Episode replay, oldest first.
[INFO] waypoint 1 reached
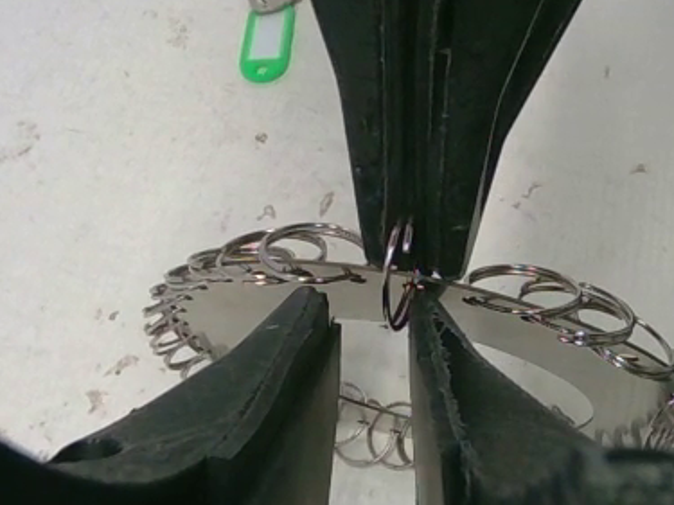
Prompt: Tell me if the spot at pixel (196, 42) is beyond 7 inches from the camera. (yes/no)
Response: yes

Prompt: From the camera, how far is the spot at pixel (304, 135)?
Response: approximately 13.0 inches

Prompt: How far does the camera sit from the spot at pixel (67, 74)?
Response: approximately 14.5 inches

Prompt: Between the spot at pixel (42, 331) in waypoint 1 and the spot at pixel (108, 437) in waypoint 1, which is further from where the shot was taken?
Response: the spot at pixel (42, 331) in waypoint 1

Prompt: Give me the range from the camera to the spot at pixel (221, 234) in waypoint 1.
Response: approximately 12.4 inches

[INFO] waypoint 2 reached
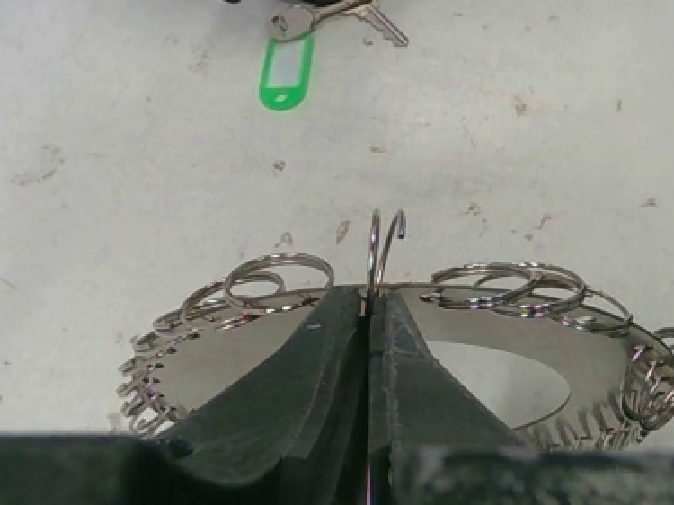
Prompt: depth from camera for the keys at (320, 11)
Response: approximately 14.9 inches

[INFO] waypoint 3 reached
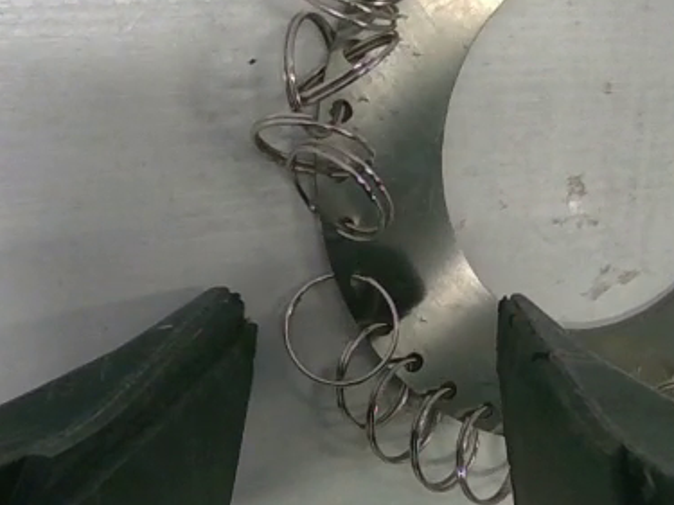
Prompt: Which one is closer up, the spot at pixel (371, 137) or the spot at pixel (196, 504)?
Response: the spot at pixel (196, 504)

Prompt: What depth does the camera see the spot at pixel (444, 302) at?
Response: approximately 6.7 inches

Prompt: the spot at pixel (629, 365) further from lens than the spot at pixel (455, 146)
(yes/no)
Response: yes

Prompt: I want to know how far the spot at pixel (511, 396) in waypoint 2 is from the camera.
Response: approximately 11.1 inches

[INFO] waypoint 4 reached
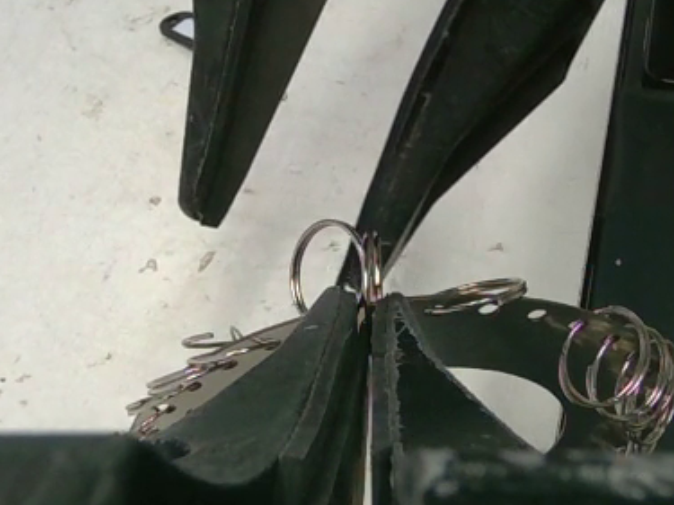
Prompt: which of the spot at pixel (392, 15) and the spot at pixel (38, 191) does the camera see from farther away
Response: the spot at pixel (392, 15)

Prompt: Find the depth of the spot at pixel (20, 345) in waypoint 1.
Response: approximately 12.1 inches

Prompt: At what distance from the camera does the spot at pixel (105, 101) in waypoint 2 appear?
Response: approximately 14.7 inches

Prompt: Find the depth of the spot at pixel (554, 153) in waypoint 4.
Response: approximately 14.4 inches

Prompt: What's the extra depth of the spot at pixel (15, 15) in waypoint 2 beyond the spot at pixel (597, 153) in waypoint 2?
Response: approximately 3.7 inches

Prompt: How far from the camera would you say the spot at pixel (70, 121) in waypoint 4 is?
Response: approximately 15.7 inches

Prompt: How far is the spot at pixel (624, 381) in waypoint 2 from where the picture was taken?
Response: approximately 10.3 inches

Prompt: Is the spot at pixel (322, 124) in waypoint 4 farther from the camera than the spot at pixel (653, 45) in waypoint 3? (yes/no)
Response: yes

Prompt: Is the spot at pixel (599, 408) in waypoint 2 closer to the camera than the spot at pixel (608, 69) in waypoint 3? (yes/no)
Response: no

